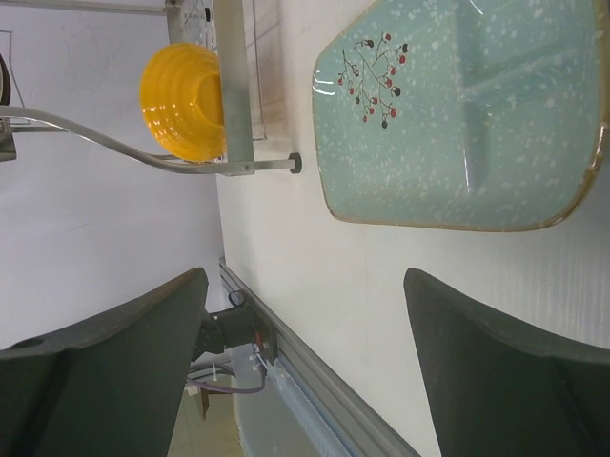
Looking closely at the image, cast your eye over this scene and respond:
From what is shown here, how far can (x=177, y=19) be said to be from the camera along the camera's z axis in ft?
2.20

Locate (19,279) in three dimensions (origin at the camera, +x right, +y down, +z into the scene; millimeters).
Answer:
(-604, 97, 775)

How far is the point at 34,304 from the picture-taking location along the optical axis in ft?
2.60

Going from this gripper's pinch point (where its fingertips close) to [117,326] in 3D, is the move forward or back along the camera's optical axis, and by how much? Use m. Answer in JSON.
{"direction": "back", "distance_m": 0.064}

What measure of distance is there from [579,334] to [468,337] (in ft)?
0.37

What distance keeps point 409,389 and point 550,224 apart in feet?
0.62

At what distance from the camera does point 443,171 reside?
21.2cm

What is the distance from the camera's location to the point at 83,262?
814mm

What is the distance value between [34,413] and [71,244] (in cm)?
87.3

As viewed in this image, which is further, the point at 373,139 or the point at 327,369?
the point at 327,369

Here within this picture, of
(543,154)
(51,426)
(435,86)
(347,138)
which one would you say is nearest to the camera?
(51,426)

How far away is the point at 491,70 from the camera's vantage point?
17.7 cm

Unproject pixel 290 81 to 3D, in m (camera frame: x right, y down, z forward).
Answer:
(-0.018, -0.168, 0.409)

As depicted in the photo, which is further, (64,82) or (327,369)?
(64,82)

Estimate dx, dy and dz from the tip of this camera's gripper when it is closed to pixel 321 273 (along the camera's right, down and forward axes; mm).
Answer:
(18, 26, 256)

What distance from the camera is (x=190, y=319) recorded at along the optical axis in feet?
0.42

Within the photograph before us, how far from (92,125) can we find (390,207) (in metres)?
0.76

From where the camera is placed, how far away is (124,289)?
0.86 metres

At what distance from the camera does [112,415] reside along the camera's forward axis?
0.08 metres

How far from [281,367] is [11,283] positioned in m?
0.62

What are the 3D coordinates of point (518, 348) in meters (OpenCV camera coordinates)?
(0.040, 0.022, 0.070)

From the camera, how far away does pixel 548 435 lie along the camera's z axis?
6.4 centimetres

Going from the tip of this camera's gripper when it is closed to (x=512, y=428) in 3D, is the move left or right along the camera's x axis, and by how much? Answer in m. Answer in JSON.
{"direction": "right", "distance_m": 0.042}

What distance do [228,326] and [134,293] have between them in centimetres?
36.2

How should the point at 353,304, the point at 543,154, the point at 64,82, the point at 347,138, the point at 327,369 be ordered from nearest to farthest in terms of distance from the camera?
the point at 543,154 < the point at 347,138 < the point at 353,304 < the point at 327,369 < the point at 64,82

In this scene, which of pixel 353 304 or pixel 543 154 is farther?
pixel 353 304

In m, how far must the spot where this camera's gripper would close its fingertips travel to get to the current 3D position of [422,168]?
0.12
